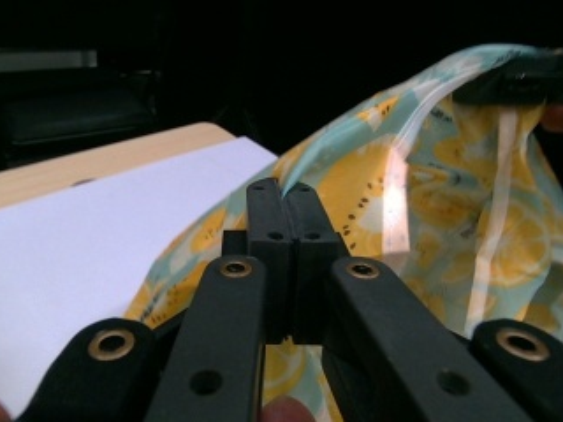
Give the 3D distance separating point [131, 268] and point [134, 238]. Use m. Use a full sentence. Point [131, 268] and point [134, 238] sit about 0.04 m from each other.
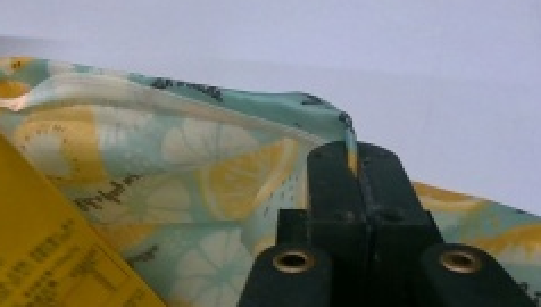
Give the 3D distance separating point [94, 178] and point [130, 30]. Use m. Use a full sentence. Point [94, 178] and point [130, 30] sit about 0.20 m from each other.
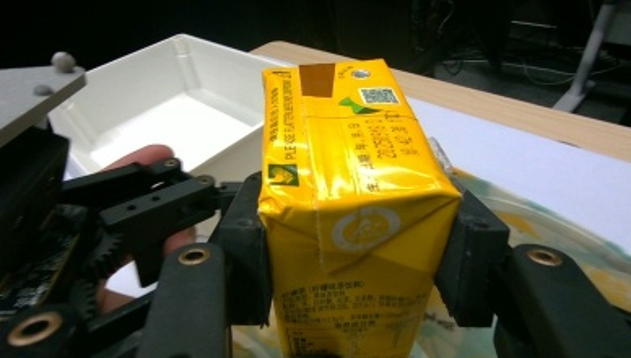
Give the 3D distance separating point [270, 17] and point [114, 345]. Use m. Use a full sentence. Point [270, 17] and point [114, 345] sit about 1.60 m from each other.
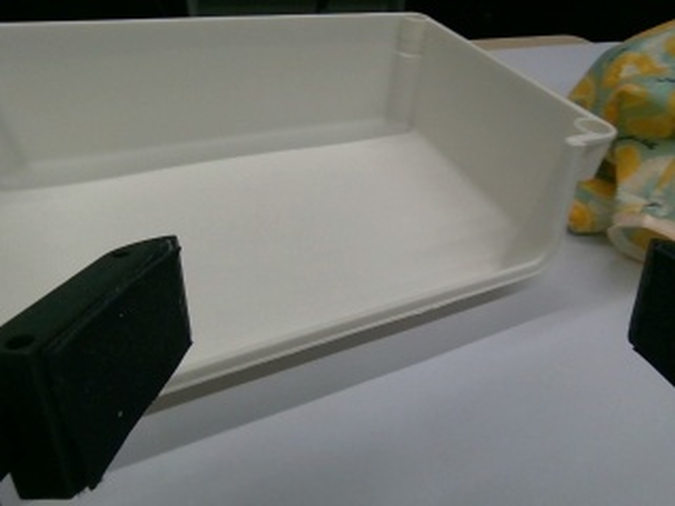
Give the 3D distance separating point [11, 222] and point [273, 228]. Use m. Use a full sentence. Point [11, 222] and point [273, 228] sit about 0.13 m from each other.
